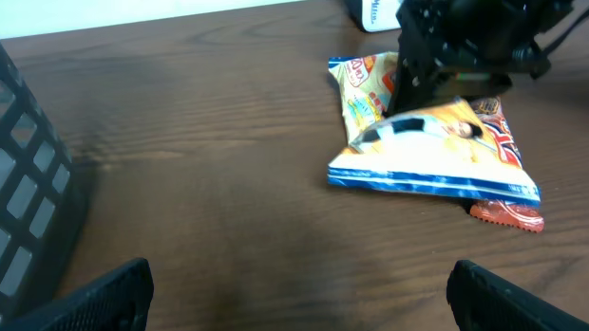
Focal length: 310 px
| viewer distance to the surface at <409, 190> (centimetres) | 23.3 |
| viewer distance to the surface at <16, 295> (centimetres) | 17.7 |
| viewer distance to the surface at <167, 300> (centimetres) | 21.3 |
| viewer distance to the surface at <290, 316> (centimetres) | 20.3 |
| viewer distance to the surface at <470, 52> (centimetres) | 20.0 |
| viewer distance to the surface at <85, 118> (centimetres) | 35.2 |
